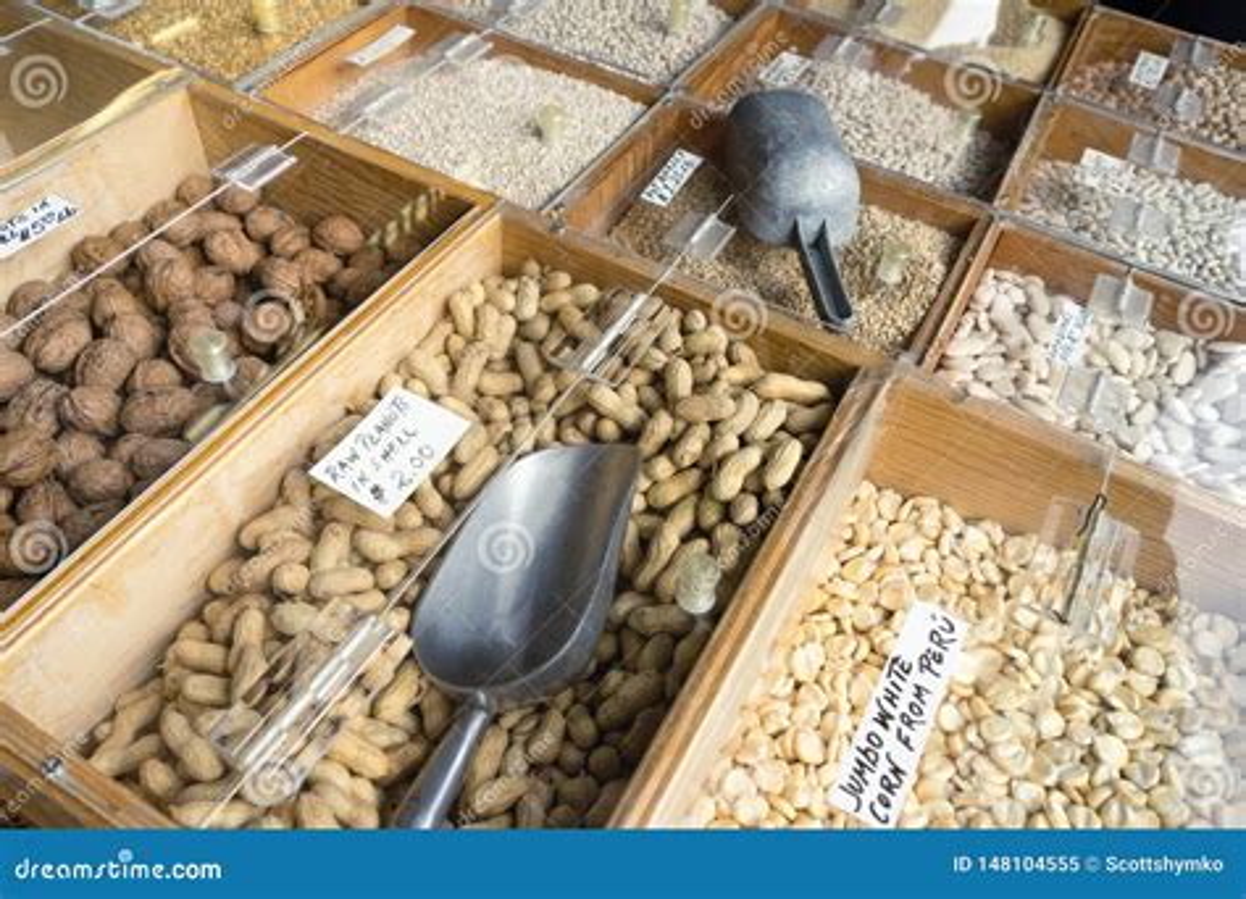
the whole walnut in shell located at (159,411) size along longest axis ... 4.0 cm
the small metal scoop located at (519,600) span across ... 8.3 cm
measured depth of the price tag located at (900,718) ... 64.4 cm
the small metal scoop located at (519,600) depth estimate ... 65.8 cm
